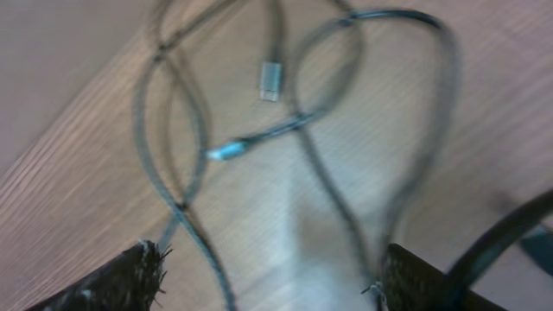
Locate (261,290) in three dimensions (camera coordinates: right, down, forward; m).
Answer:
(-0.009, 0.098, 0.202)

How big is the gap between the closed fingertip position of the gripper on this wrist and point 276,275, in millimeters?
117

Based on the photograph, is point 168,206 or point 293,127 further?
point 168,206

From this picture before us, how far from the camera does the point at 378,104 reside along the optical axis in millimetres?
190

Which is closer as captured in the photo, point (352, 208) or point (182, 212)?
point (352, 208)

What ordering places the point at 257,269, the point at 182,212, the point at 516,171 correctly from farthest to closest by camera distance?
1. the point at 182,212
2. the point at 257,269
3. the point at 516,171

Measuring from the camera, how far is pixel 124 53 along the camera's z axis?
275 millimetres

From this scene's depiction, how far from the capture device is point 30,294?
28.0 cm

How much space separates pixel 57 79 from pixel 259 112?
21.8 centimetres

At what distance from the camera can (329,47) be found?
0.206 m

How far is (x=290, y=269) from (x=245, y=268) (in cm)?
3.5

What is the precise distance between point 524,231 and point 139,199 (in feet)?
0.905

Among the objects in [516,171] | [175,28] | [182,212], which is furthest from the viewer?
[175,28]

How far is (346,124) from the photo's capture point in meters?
0.195

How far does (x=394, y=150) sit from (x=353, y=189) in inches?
1.44

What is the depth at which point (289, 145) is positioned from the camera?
20.8 cm

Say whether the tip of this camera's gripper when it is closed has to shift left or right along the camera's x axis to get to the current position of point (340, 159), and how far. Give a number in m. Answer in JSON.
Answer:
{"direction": "right", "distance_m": 0.046}

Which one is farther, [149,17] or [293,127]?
[149,17]

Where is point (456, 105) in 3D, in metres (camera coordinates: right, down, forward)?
(0.114, -0.030, 0.174)

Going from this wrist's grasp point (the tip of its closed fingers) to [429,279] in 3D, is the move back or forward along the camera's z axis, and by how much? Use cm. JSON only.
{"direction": "back", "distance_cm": 2.5}

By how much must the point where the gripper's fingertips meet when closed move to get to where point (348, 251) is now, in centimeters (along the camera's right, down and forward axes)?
(5.0, 3.0, 9.0)

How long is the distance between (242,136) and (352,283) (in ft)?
0.429

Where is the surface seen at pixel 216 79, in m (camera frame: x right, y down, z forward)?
(-0.048, -0.063, 0.236)

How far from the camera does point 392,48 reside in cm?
19.1

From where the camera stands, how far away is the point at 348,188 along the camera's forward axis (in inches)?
7.47

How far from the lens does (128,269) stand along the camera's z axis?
0.237 feet

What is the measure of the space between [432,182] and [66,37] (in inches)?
13.33
